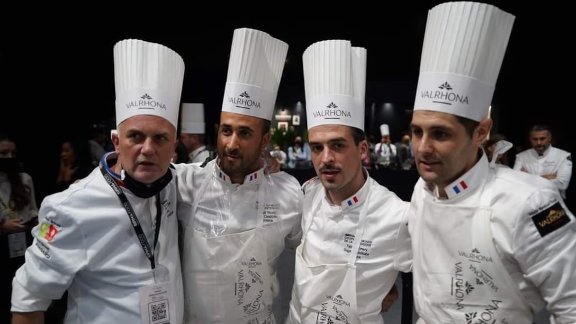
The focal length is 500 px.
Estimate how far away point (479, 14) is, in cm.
121.5
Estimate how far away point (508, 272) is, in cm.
119.3
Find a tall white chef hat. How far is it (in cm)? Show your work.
Position in the image: (254, 73)
Edges: (247, 115), (260, 32)
Size in pixels = sqrt((260 - 247)^2 + (115 - 32)^2) = 84 px
True size ≈ 28.2 cm
Depth = focal length * true size / size in pixels = 500 * 28.2 / 84 = 167.9 cm
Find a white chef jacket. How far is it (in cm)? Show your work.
Position in the image: (241, 206)
Edges: (179, 190), (300, 221)
Size in pixels = sqrt((300 - 179)^2 + (221 - 190)^2) = 125 px
True size ≈ 41.1 cm
Depth = focal length * true size / size in pixels = 500 * 41.1 / 125 = 164.4 cm
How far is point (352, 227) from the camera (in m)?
1.507
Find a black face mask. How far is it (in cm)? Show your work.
Position in the image: (147, 188)
Edges: (126, 187), (169, 182)
Size in pixels = sqrt((169 - 126)^2 + (187 - 182)^2) = 43 px
True size ≈ 12.0 cm
Depth = focal length * true size / size in pixels = 500 * 12.0 / 43 = 139.5 cm
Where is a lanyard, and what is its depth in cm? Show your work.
Position in the image: (135, 219)
Edges: (101, 161), (155, 267)
Size in pixels = sqrt((155 - 101)^2 + (267 - 161)^2) = 119 px
True size ≈ 32.5 cm
Depth = focal length * true size / size in pixels = 500 * 32.5 / 119 = 136.6 cm
